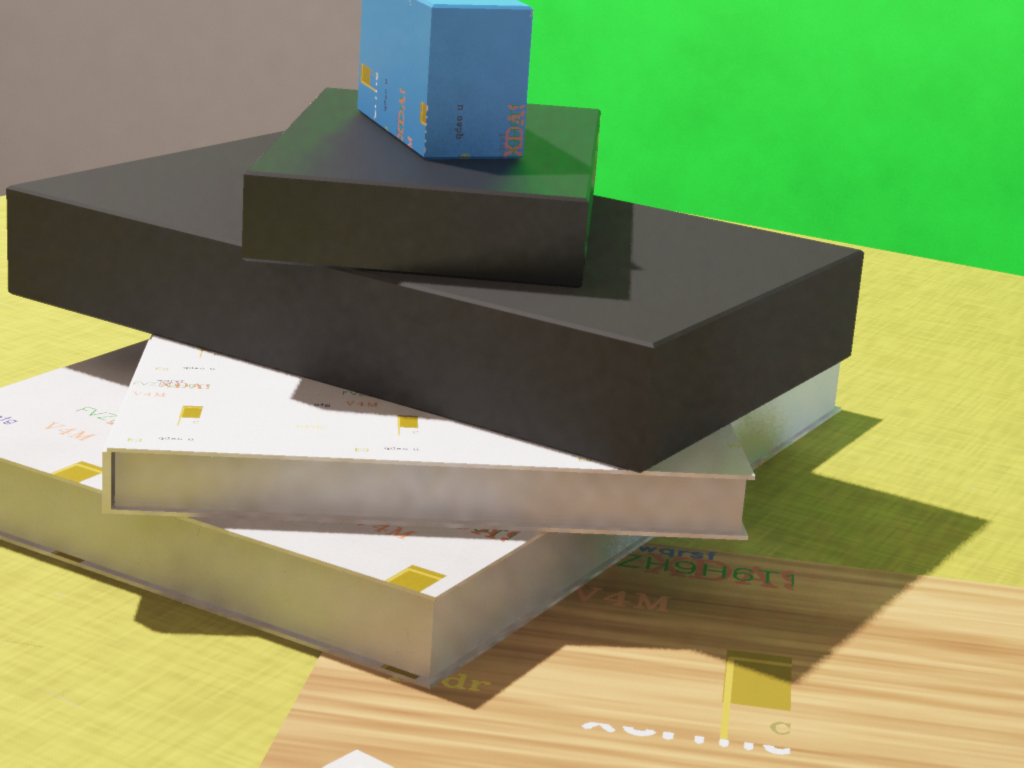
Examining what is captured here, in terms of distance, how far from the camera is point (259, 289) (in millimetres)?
480

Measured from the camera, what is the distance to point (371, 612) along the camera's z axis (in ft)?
1.36

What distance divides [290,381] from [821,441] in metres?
0.18

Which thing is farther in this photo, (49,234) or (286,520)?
(49,234)

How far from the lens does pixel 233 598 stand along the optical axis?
1.421 feet

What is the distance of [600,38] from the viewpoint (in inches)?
40.16

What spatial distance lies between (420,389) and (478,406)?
1.7 centimetres

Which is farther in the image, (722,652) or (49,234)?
(49,234)

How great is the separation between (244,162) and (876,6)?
471 mm

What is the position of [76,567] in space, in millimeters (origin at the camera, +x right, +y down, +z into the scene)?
(-103, 43, 455)

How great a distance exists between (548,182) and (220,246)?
8.5cm

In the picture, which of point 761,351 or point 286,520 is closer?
point 286,520

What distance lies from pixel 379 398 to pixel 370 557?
2.39 inches

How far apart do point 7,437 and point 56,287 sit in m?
0.06

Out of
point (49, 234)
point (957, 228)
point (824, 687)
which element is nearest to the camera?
point (824, 687)

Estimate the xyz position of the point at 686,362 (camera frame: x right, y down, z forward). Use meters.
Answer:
(0.040, -0.005, 0.438)

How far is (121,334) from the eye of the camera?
627 mm

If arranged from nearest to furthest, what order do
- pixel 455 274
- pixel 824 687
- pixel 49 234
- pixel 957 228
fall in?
pixel 824 687 < pixel 455 274 < pixel 49 234 < pixel 957 228

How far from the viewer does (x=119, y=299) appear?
507mm

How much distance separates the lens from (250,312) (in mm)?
483

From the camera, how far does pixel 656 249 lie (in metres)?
0.50

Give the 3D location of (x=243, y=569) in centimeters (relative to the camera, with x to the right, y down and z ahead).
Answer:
(-6.0, 4.1, 43.0)

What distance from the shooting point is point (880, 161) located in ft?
3.16
